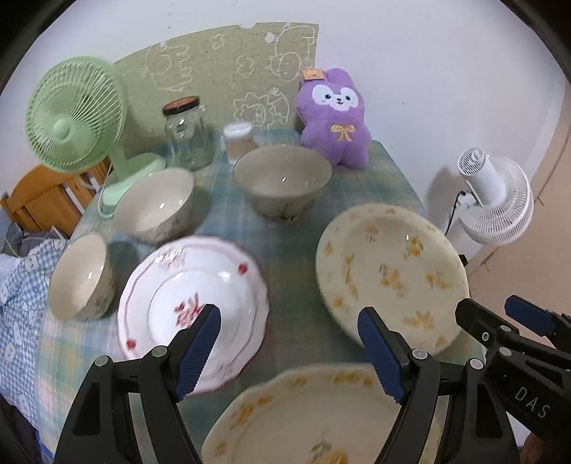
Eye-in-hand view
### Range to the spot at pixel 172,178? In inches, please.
~10.8 inches.

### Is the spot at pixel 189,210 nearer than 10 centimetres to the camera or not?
No.

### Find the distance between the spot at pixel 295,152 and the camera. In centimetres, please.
~29.7 centimetres.

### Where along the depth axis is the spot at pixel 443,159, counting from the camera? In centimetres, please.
~52.0 centimetres.

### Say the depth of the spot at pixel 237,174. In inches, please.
~10.2 inches.

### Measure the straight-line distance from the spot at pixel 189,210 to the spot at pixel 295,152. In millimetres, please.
~167 millimetres.

